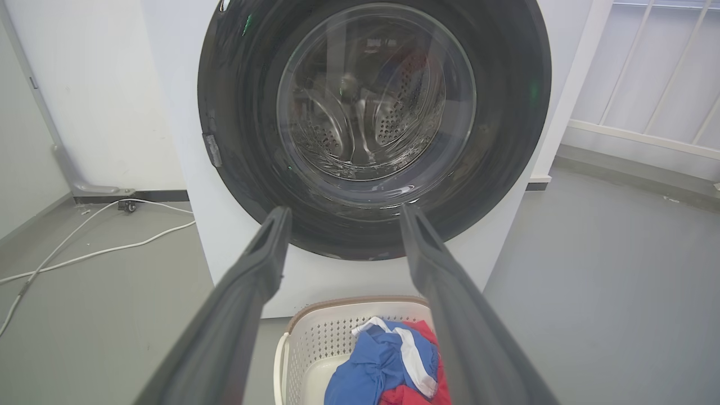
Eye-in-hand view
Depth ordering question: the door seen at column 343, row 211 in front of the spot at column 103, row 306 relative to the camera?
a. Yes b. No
a.
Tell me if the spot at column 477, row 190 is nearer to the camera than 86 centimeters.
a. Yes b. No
a.
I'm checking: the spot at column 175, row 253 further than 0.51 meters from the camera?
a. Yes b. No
a.
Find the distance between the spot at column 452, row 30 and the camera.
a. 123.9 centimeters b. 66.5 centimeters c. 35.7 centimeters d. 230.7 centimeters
c.
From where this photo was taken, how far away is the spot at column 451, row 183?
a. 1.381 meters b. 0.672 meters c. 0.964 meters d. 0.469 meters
d.
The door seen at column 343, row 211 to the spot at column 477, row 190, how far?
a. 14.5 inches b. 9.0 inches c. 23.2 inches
b.
